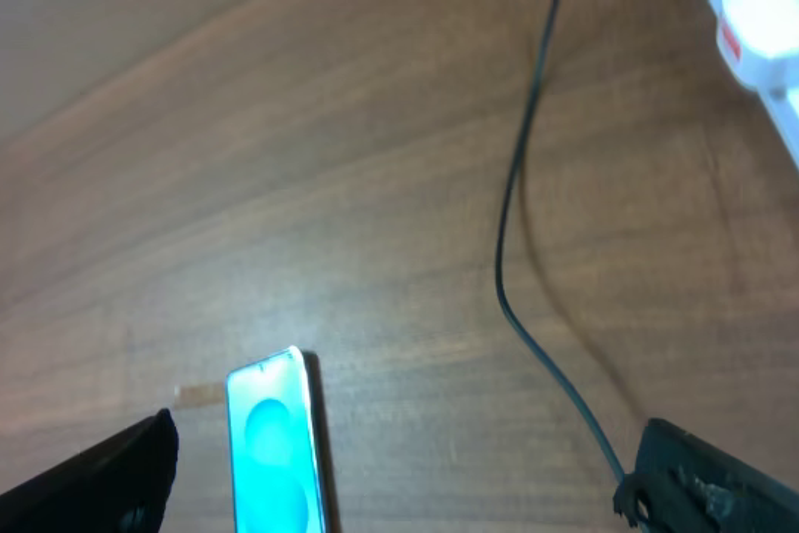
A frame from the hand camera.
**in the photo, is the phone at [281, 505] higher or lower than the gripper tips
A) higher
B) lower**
B

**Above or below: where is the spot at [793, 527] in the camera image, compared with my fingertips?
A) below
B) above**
A

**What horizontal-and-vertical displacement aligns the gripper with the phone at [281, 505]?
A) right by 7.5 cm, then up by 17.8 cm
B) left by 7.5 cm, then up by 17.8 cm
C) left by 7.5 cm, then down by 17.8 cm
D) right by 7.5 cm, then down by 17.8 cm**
C

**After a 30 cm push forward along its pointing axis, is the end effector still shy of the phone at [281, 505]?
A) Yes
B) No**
B

